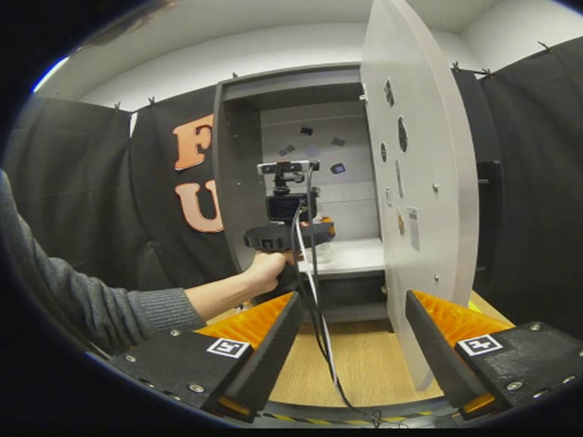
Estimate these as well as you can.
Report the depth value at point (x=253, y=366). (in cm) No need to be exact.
Roughly 7 centimetres.
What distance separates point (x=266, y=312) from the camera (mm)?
It's about 119 millimetres away.
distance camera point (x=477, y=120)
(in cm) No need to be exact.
63 centimetres or so.
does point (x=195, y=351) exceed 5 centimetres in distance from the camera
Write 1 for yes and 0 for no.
1
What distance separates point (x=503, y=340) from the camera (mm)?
Roughly 48 millimetres.
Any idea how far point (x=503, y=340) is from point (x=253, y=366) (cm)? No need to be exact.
About 9 centimetres, straight-line.
